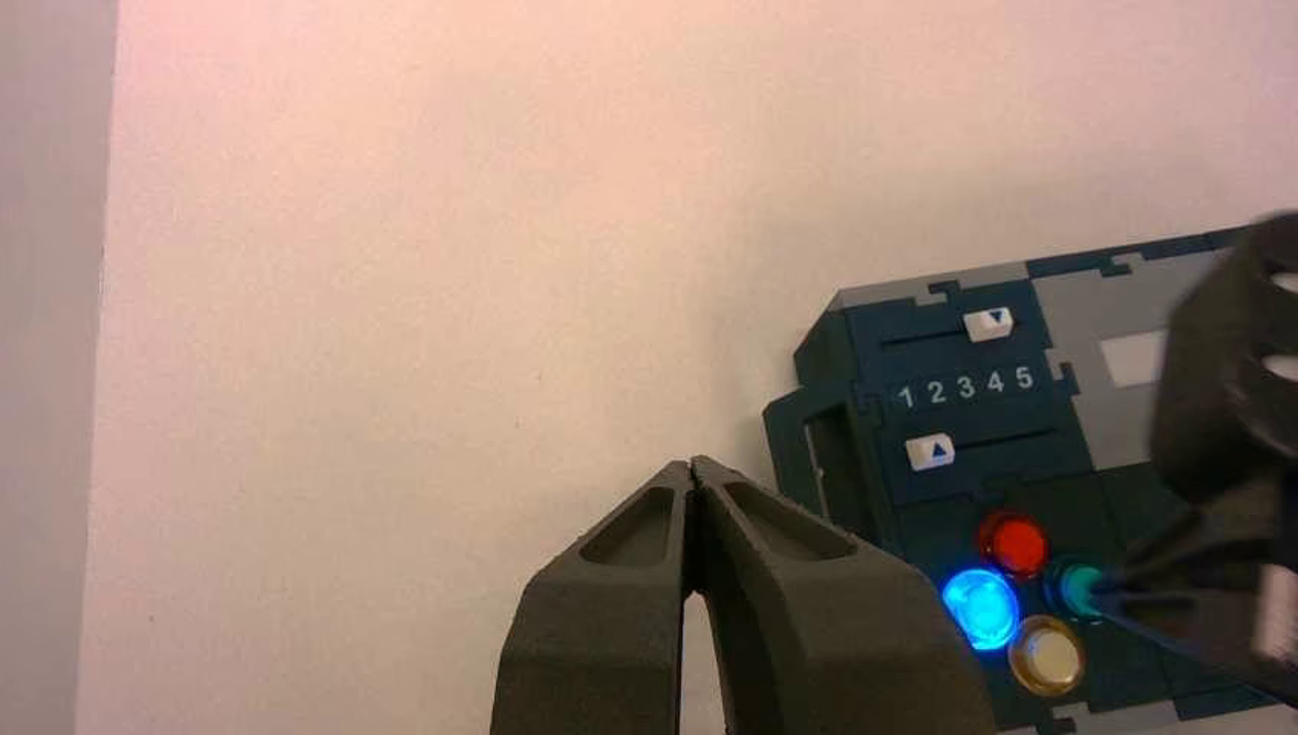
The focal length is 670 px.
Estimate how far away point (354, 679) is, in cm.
36.7
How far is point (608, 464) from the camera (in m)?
0.40
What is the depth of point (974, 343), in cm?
32.7
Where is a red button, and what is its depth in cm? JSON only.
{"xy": [1012, 539], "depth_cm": 29.5}
